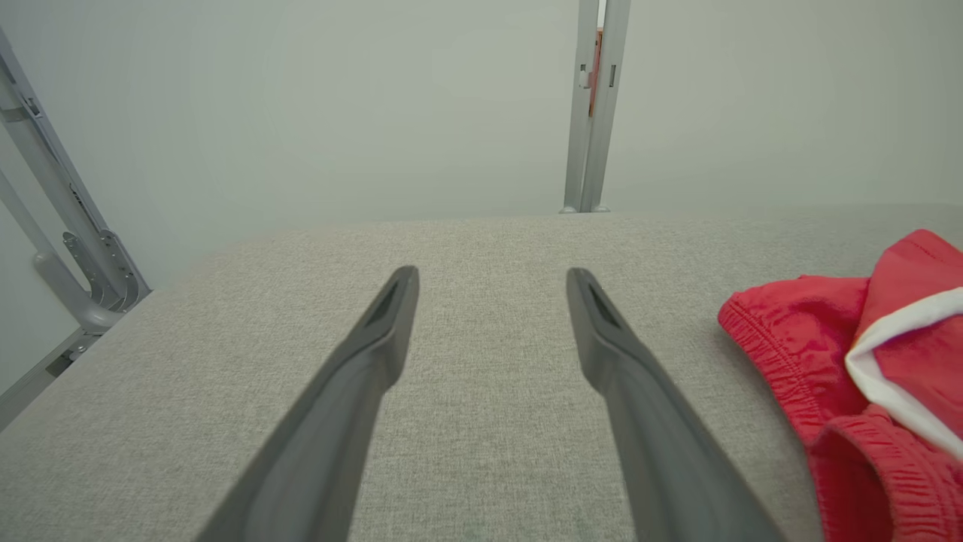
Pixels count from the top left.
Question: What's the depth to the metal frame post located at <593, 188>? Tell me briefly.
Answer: Estimated at 73.6 centimetres.

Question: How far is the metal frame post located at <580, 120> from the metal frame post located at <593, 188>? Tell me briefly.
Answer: My estimate is 13.8 centimetres.

